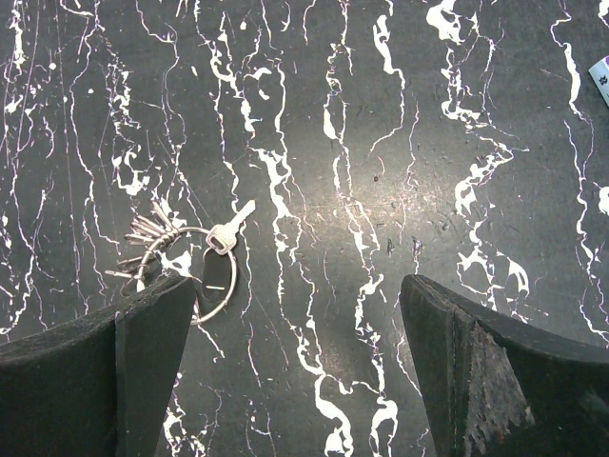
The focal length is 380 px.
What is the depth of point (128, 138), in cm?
34.0
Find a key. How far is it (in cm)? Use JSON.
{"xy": [221, 238], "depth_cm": 31.9}
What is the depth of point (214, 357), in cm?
31.8
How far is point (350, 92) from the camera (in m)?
0.317
